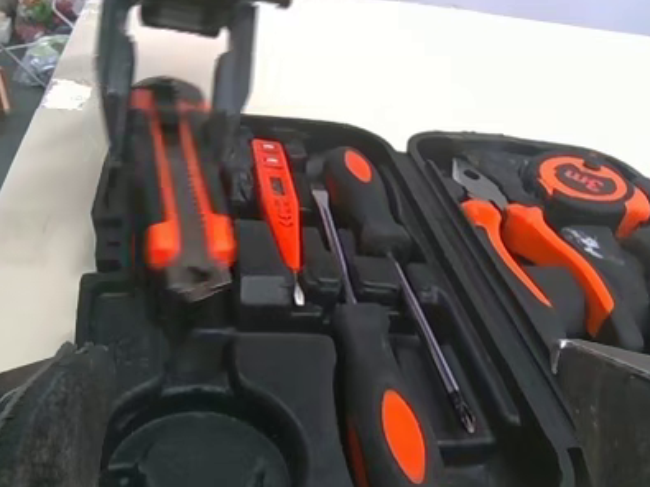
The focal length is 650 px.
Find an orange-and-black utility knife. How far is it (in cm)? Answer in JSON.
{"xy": [188, 236], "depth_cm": 22.5}
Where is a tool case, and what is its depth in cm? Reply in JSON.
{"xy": [229, 473], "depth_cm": 18.6}
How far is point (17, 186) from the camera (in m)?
0.302
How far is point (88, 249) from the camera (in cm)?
27.4
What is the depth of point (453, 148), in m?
0.364
